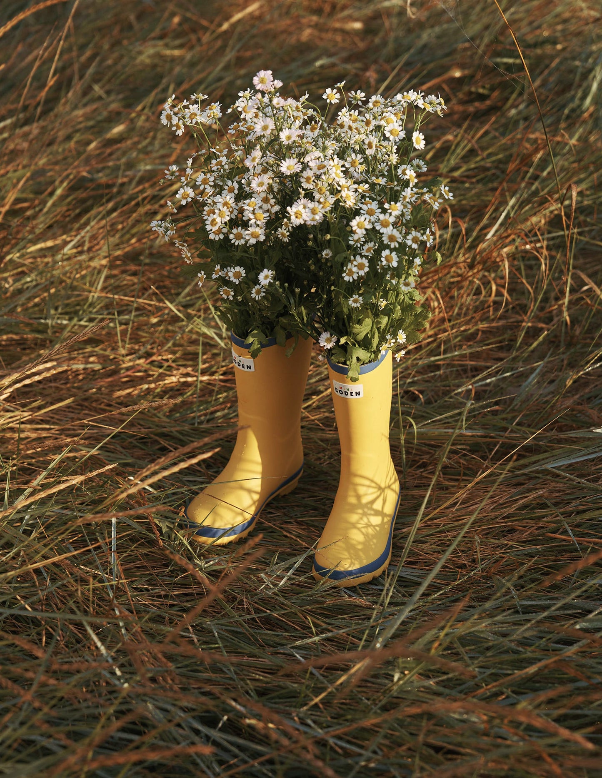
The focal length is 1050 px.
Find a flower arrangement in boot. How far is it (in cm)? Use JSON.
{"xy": [320, 285], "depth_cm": 92.0}
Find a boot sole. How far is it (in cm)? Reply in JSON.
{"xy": [248, 529], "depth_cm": 102.6}
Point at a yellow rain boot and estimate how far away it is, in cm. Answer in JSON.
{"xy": [360, 477], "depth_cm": 98.5}
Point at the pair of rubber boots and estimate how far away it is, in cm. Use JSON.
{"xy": [284, 460], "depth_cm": 105.2}
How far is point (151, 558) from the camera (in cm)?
98.6
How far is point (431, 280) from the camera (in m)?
1.30
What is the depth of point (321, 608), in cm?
94.8
